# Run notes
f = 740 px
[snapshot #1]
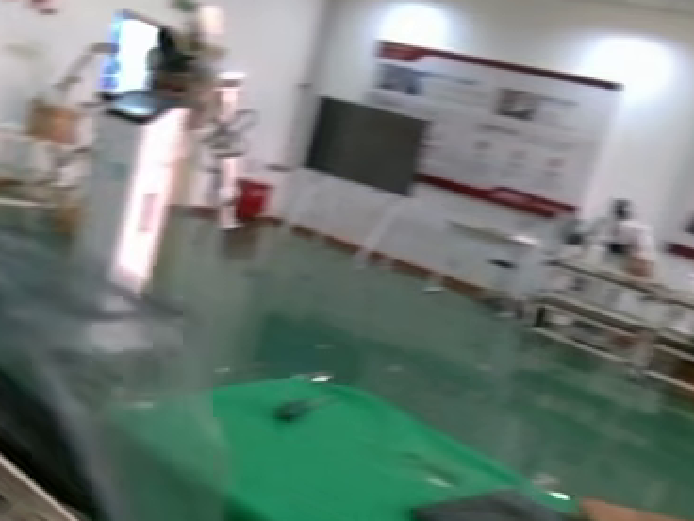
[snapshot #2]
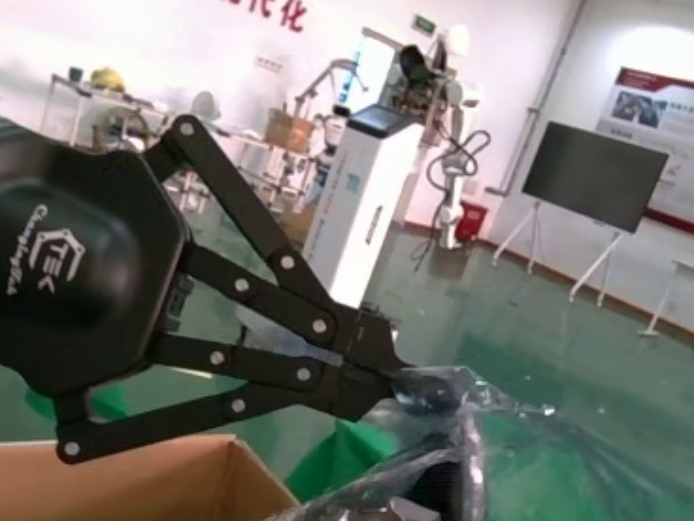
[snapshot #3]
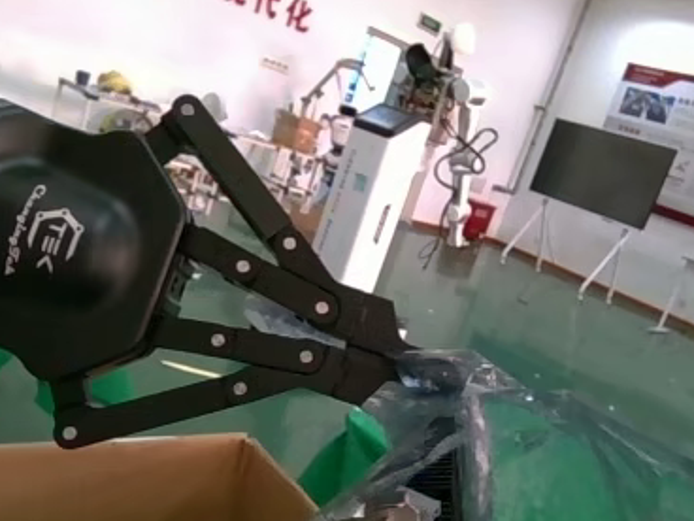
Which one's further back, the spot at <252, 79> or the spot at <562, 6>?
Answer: the spot at <562, 6>
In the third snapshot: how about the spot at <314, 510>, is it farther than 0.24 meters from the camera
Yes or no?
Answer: yes
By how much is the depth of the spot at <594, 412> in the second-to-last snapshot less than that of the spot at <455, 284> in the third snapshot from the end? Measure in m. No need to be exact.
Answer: 3.5 meters
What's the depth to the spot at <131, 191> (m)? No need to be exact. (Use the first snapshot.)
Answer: about 3.1 meters
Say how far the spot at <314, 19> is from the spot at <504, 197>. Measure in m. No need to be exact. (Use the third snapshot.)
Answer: about 2.9 meters
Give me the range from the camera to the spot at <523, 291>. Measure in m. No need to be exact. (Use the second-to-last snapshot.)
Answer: about 7.1 meters
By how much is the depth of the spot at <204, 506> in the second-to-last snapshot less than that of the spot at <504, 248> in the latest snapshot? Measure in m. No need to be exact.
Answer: 7.8 meters
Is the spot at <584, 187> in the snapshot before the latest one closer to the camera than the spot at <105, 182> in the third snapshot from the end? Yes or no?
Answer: no
